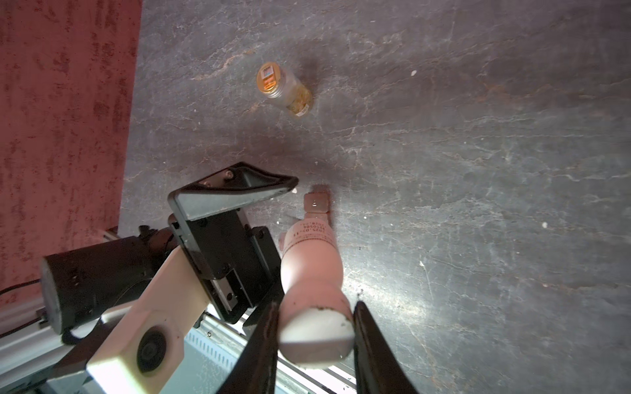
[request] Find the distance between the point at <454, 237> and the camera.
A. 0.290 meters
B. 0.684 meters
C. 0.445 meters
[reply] A.
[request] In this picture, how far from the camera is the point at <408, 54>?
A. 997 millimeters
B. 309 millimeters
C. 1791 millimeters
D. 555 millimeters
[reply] B.
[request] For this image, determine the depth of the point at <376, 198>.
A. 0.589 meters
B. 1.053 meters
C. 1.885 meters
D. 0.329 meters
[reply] D.
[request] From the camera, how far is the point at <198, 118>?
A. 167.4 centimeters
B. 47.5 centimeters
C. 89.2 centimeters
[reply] B.
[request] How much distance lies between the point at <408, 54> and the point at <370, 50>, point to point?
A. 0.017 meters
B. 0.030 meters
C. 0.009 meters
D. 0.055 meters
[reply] D.
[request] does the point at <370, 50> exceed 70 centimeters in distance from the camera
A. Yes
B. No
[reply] B.
